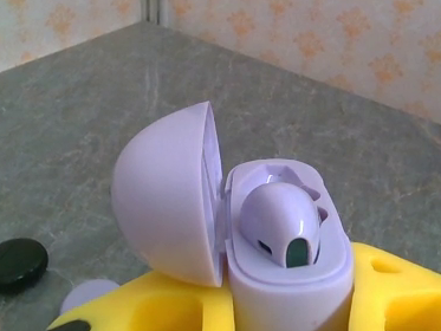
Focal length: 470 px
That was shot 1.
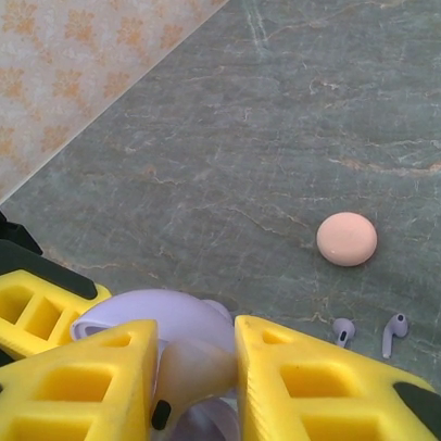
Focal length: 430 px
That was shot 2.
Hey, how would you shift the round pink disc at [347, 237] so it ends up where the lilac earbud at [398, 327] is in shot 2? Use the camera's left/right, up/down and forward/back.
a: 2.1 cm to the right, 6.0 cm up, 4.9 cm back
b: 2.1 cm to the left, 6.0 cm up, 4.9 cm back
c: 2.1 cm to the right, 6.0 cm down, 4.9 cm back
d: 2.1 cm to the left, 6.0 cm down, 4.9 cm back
c
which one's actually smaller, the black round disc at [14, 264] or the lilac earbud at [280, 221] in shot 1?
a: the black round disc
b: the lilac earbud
b
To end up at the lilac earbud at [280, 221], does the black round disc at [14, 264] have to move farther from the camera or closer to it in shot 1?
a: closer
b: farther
a
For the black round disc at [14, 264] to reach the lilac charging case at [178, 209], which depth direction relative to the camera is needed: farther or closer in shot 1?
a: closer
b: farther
a
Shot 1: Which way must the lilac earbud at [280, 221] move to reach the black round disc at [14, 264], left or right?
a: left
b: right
a
